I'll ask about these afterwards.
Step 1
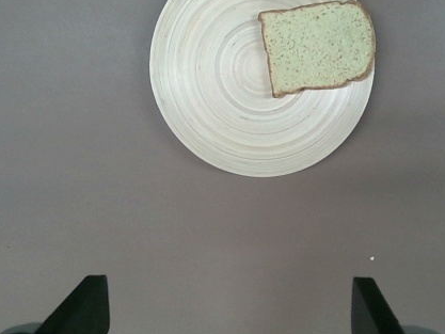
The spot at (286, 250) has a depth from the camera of 644 mm.
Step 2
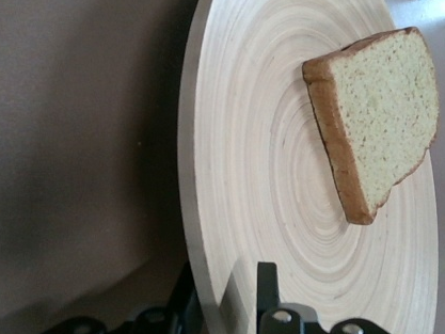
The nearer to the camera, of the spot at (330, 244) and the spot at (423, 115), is the spot at (330, 244).
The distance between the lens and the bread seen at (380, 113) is 283 mm.
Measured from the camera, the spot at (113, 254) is 166 mm away.
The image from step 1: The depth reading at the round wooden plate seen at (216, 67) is 580 mm.
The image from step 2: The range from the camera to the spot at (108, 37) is 174 mm.
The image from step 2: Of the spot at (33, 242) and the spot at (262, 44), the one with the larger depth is the spot at (262, 44).
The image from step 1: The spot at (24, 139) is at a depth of 647 mm.
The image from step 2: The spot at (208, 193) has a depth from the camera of 143 mm.
